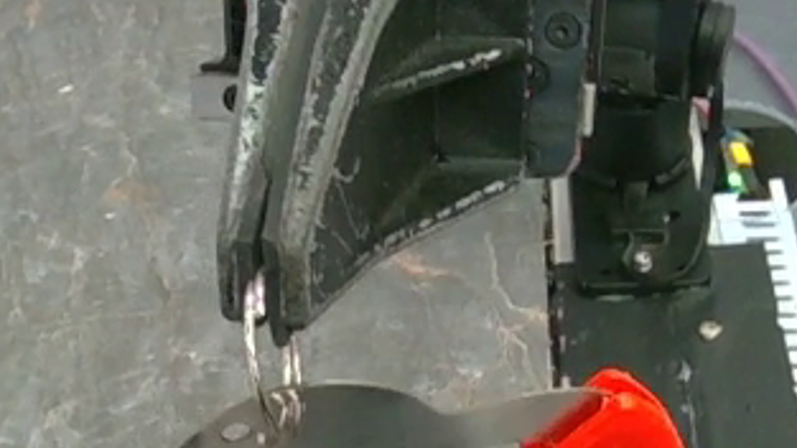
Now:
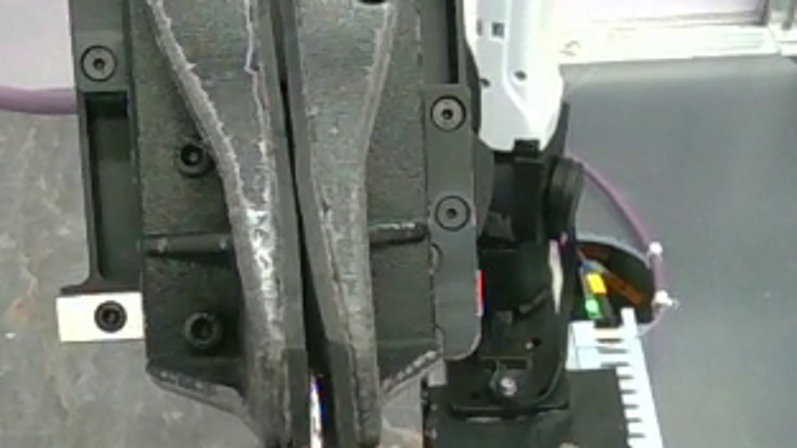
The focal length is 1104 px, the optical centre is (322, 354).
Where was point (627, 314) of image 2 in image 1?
[776, 185]
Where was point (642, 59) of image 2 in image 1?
out of view
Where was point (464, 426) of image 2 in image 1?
[594, 305]
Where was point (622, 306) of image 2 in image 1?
[770, 177]
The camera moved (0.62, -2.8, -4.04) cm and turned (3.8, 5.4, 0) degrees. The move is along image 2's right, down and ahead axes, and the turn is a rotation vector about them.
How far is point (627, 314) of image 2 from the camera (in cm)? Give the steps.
Same point in image 1: (776, 185)
Lens distortion: small
Corrected for the turn = (776, 185) rotated by (-3.8, -5.4, 0) degrees = (656, 264)
Parallax in y = 264 - 314 = -50 px
Pixels from centre = 264 - 354 = -90 px
Depth = (focal length · move down - pixels from centre · move ahead) / parallax = (1104 · (-2.8) - (-90) · (-4.04)) / (-50) = (-3091.2 - 363.6) / (-50) = -3454.8 / (-50) = 69.1 cm
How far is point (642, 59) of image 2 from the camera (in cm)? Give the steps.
Same point in image 1: out of view, so can't triangulate
Estimated depth ≈ 86.2 cm
